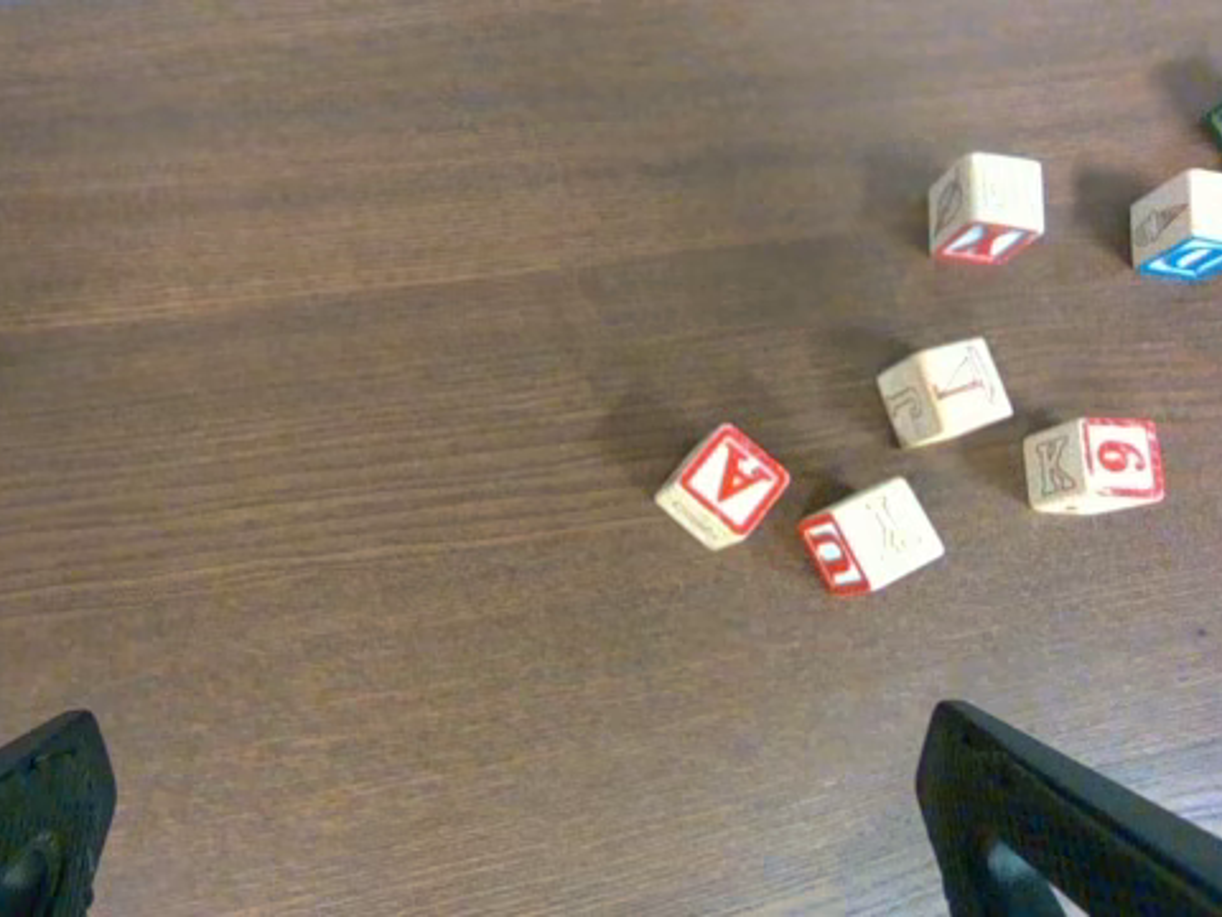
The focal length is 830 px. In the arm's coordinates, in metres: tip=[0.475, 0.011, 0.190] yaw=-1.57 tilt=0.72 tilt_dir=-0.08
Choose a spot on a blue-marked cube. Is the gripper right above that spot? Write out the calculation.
Blue-marked cube: pixel (1195, 220)
Going straight down, the gripper lands at: (475, 707)
Offset right in the picture: about 0.280 m
Offset up in the picture: about 0.187 m
Picture right, in the arm's axes = (cos(yaw), sin(yaw)) = (cos(-1.57), sin(-1.57)) = (0.001, -1.000)
Picture up, in the arm's axes = (-sin(yaw), cos(yaw)) = (1.000, 0.001)
Move = offset right * picture right + offset up * picture up = 0.280 * (0.001, -1.000) + 0.187 * (1.000, 0.001) = (0.187, -0.280) m
New position = tip + move = (0.475, 0.011) + (0.187, -0.280) = (0.662, -0.269) m
Distance to move = sqrt(0.187^2 + (-0.280)^2) = 0.337 m
Lined up (within 0.02 m)? 0.337 >= 0.02, so no
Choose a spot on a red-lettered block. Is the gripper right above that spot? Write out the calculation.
Red-lettered block: pixel (726, 485)
Going straight down, the gripper lands at: (475, 707)
Offset right in the picture: about 0.083 m
Offset up in the picture: about 0.074 m
Picture right, in the arm's axes = (cos(yaw), sin(yaw)) = (cos(-1.57), sin(-1.57)) = (0.001, -1.000)
Picture up, in the arm's axes = (-sin(yaw), cos(yaw)) = (1.000, 0.001)
Move = offset right * picture right + offset up * picture up = 0.083 * (0.001, -1.000) + 0.074 * (1.000, 0.001) = (0.074, -0.083) m
New position = tip + move = (0.475, 0.011) + (0.074, -0.083) = (0.549, -0.072) m
Distance to move = sqrt(0.074^2 + (-0.083)^2) = 0.111 m
Lined up (within 0.02 m)? 0.111 >= 0.02, so no
